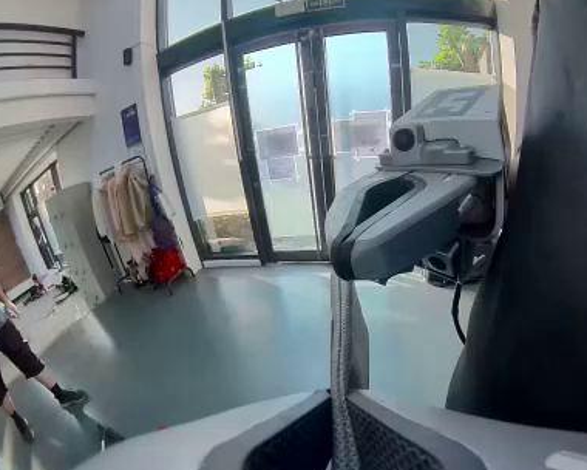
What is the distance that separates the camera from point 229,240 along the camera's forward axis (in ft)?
9.40

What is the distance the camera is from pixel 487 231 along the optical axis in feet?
0.45

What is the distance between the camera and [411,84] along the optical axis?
5.738ft

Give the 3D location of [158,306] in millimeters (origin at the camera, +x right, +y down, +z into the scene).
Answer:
(-1428, 693, 2252)

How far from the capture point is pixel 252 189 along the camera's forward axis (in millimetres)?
2482

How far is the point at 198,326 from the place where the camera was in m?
1.83

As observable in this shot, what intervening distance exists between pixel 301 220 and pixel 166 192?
151.0 centimetres

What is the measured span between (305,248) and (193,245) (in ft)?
4.58

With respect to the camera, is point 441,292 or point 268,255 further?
point 268,255

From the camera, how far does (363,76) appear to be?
1857mm

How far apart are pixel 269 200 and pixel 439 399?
2.27m

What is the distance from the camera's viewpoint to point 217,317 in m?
1.91

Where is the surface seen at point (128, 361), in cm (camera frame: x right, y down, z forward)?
(-135.1, 92.3, 154.2)

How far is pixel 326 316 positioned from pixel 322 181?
1269 millimetres

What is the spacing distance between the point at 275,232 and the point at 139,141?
5.913ft

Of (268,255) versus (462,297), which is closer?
(462,297)

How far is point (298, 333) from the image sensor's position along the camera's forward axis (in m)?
1.56

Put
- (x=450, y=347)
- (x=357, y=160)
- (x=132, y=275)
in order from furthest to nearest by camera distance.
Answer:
(x=132, y=275) → (x=357, y=160) → (x=450, y=347)

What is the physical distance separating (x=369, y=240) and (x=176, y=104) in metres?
3.10

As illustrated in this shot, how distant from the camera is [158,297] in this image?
8.005 feet

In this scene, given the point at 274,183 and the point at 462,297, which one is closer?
the point at 462,297

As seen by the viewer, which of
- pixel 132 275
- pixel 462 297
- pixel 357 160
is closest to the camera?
pixel 462 297

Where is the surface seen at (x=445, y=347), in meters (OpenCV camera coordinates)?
(0.936, 0.680, 1.137)
